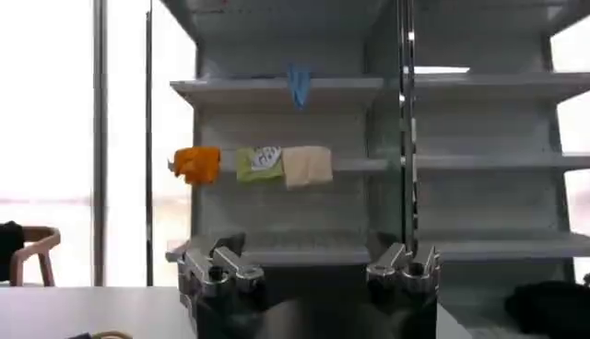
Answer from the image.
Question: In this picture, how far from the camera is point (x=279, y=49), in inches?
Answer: 64.1

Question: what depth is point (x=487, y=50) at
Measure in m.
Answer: 1.594

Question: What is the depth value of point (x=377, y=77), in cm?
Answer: 124.7

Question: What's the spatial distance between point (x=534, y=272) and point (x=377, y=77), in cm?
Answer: 123.2

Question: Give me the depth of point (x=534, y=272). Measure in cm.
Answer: 148.5

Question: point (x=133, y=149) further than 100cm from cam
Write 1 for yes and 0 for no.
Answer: 1

